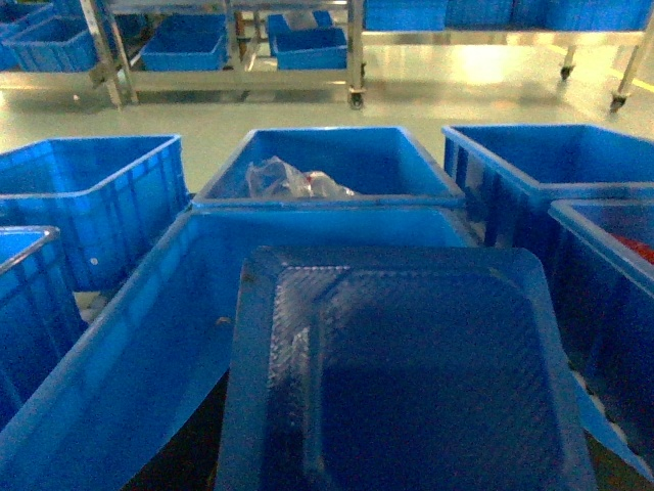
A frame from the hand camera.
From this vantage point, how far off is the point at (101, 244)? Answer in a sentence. Seen from the camera, the point at (101, 244) lies at a depth of 0.611 m.
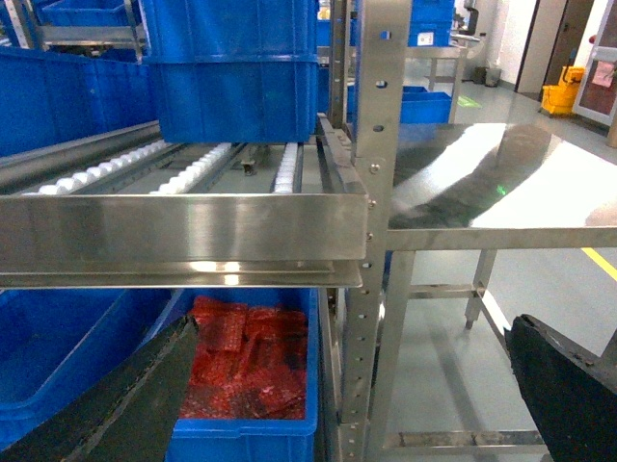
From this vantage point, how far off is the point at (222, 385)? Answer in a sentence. Seen from the camera, the point at (222, 385) lies at a depth of 0.767 m.
